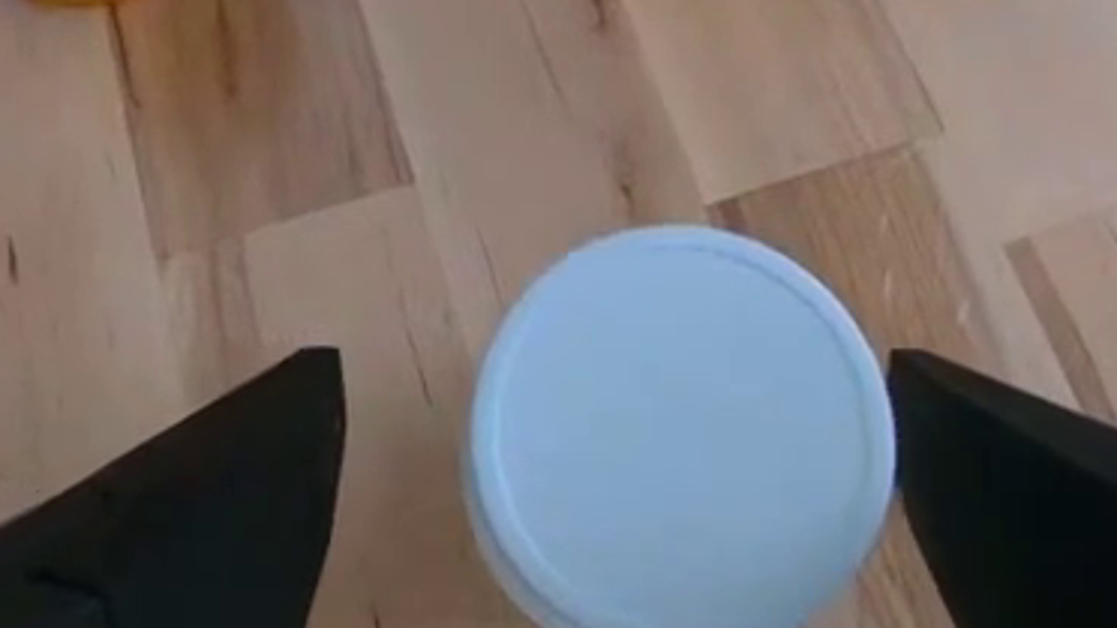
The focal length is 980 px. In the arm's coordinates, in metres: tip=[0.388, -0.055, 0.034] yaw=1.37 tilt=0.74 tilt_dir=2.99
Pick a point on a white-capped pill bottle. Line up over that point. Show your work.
White-capped pill bottle: pixel (680, 440)
Going straight down, the gripper lands at: (631, 384)
Error right in the image ≈ 0.002 m
Error up in the image ≈ -0.011 m
Image right, in the arm's axes = (cos(yaw), sin(yaw)) = (cos(1.37), sin(1.37)) = (0.199, 0.980)
Image up, in the arm's axes = (-sin(yaw), cos(yaw)) = (-0.980, 0.199)
Move = error right * image right + error up * image up = 0.002 * (0.199, 0.980) + (-0.011) * (-0.980, 0.199) = (0.011, 0.000) m
Target = tip + move = (0.388, -0.055) + (0.011, 0.000) = (0.399, -0.055) m
Length of the move = sqrt(0.011^2 + 0.000^2) = 0.011 m
Lined up before the move (within 0.02 m)? 0.011 < 0.02, so yes
